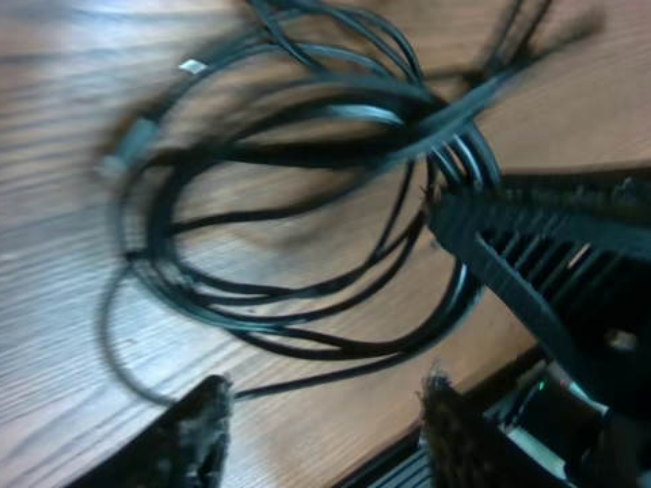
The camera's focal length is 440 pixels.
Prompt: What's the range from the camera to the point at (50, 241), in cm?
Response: 18.6 cm

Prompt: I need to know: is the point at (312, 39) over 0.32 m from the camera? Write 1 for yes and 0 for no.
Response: 0

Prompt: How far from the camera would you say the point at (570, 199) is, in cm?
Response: 11.4 cm

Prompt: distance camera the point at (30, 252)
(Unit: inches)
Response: 7.2 in

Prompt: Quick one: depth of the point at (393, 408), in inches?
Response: 14.9 in

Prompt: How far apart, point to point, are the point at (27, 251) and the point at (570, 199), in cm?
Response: 20.0 cm

